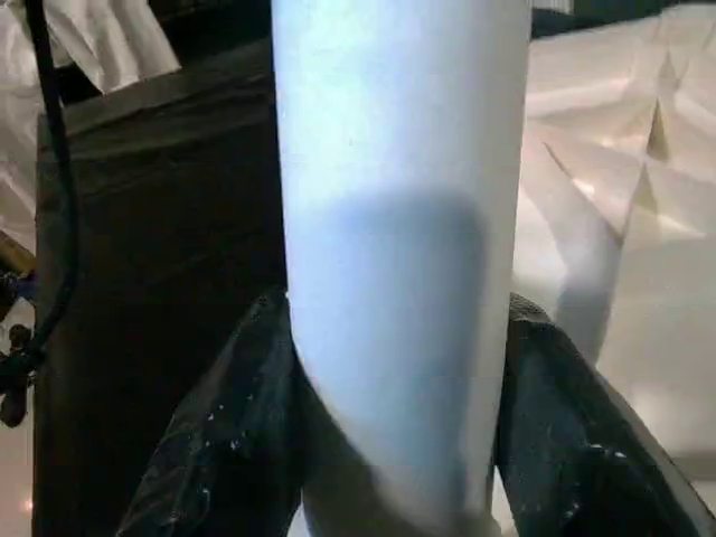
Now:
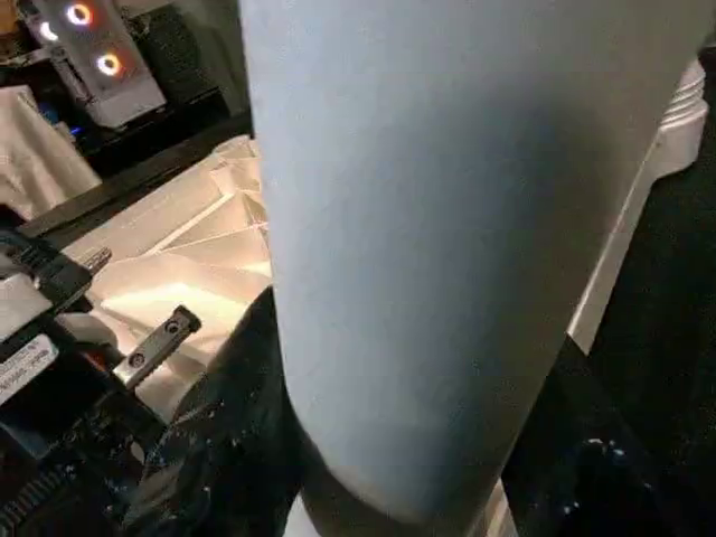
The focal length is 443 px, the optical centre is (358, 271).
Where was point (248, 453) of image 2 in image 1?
on the gripper
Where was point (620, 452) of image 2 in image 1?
on the gripper
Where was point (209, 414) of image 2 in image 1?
on the gripper
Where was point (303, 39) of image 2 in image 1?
moved
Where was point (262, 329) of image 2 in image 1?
on the gripper
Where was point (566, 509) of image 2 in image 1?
on the gripper
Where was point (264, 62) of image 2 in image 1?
moved
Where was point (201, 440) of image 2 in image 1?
on the gripper
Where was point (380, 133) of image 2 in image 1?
moved
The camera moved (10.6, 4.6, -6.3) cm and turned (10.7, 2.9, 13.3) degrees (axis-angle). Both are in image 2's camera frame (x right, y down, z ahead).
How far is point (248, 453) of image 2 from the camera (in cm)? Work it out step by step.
Match in image 1: it moves with the camera, so can't triangulate
Depth: about 6.1 cm
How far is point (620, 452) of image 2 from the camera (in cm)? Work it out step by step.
Match in image 1: it moves with the camera, so can't triangulate
Depth: about 5.9 cm
